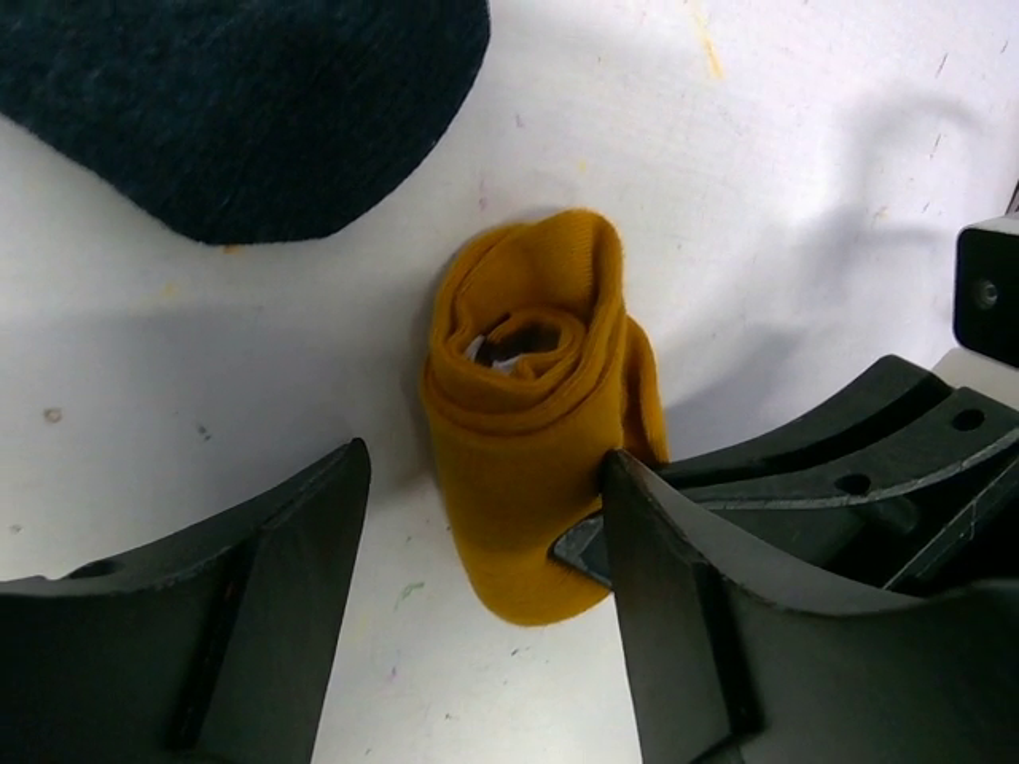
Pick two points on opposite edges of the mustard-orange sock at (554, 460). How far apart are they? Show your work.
Physical size ≈ 10.8 cm
Edges: (508, 224), (584, 610)
Apparent size = sqrt((584 - 508)^2 + (610 - 224)^2) = 393 px
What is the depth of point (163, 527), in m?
0.13
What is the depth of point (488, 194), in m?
0.15
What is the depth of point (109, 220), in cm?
10.5
